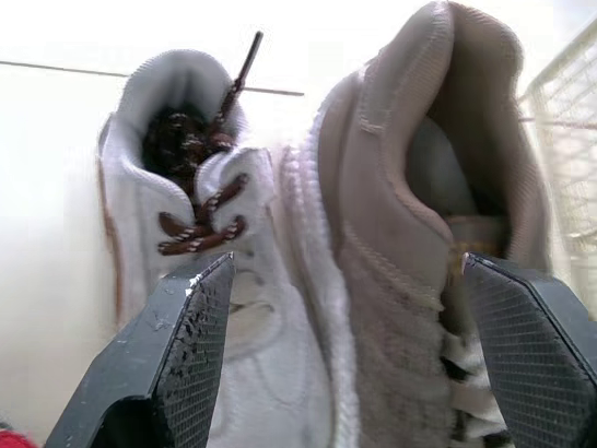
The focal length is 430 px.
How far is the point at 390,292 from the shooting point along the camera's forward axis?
0.142m

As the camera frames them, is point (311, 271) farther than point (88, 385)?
Yes

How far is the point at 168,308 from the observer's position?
2.84 inches

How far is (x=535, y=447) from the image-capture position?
69 millimetres

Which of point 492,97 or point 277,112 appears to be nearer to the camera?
point 492,97

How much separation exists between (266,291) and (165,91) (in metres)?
0.082

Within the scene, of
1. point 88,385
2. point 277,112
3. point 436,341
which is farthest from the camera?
point 277,112

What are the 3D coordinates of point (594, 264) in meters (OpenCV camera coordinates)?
(0.176, 0.024, 0.249)

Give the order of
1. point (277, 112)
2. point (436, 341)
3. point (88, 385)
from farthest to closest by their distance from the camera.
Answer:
point (277, 112) > point (436, 341) > point (88, 385)

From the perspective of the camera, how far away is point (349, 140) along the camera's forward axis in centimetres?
15.6

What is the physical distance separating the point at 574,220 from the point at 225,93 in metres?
0.222

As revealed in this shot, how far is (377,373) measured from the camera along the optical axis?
0.490 ft

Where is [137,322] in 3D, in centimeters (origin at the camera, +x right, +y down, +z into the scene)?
(-2.6, 1.6, 6.9)

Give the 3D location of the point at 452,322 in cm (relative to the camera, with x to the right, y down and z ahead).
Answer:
(4.9, 3.2, 13.6)

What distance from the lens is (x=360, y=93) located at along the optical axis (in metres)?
0.154

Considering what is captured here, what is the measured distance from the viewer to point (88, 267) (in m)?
0.181

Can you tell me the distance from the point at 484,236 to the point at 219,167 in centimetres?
9.3

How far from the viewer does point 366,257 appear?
0.148 m

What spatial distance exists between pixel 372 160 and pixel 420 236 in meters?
0.031

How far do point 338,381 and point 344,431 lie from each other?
1.9 centimetres

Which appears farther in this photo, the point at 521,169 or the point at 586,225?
the point at 586,225

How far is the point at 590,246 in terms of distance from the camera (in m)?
0.253

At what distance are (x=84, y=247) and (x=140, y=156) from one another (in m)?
0.055
